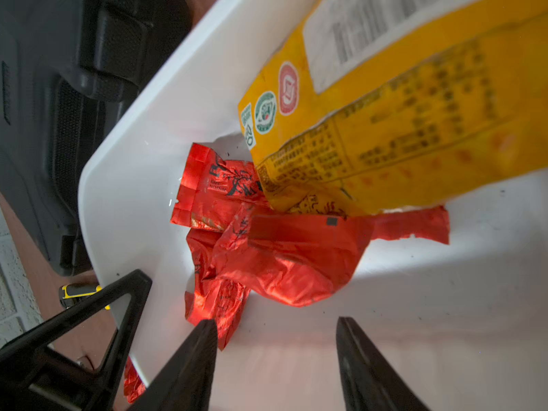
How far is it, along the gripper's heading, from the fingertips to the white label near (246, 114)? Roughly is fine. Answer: I'd say 5 cm.
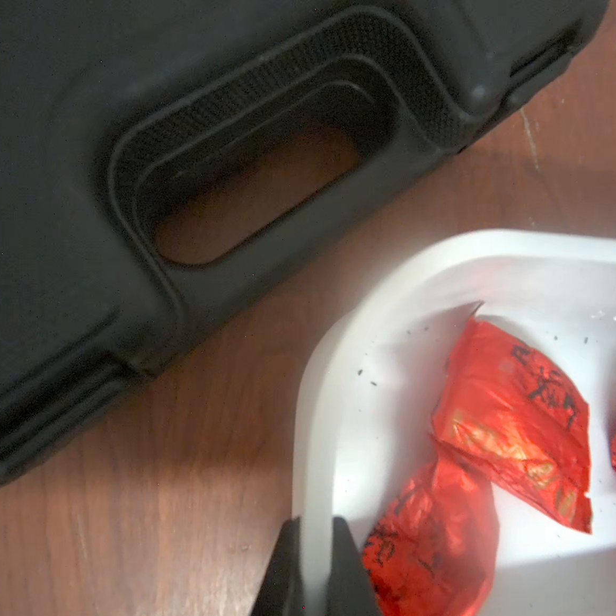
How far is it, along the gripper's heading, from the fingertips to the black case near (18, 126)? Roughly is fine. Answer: I'd say 2 cm.
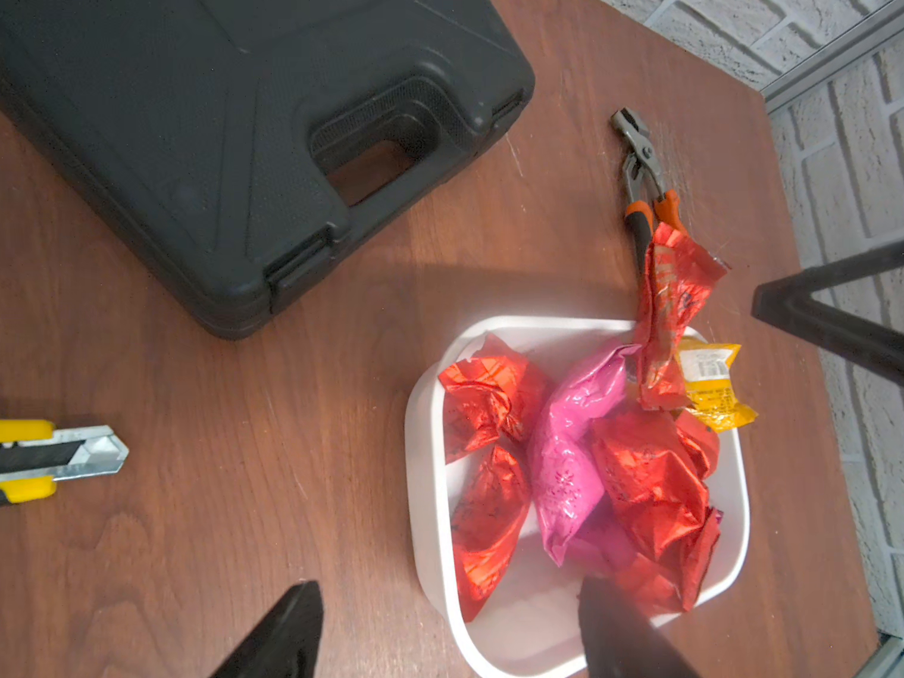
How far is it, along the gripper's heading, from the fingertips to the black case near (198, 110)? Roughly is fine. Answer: I'd say 12 cm.
